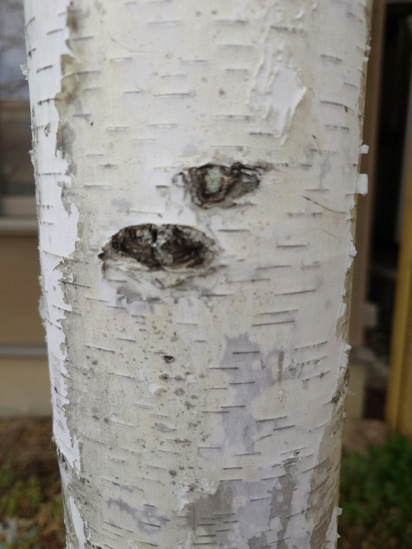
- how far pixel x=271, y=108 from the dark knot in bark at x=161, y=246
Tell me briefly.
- 8.3 cm
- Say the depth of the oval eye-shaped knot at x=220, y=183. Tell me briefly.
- Roughly 23.5 cm.
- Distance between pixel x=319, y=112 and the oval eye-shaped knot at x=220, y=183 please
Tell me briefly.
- Approximately 6.2 cm.
